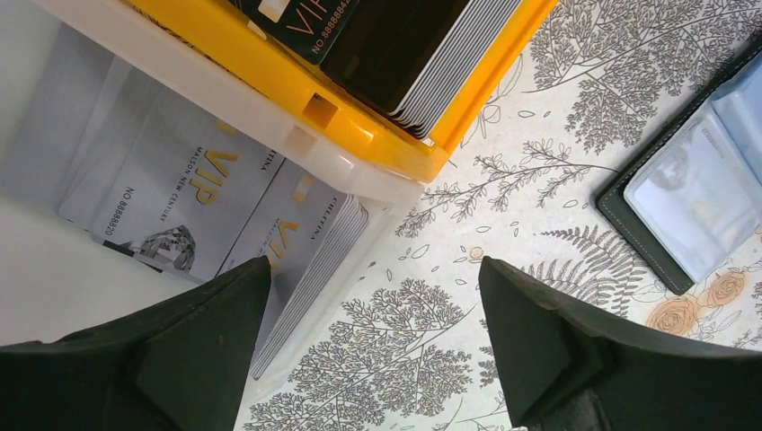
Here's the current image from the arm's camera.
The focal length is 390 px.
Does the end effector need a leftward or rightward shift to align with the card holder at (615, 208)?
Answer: Right for the card holder at (615, 208).
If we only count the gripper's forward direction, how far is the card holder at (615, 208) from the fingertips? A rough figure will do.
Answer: The card holder at (615, 208) is 2 in ahead.
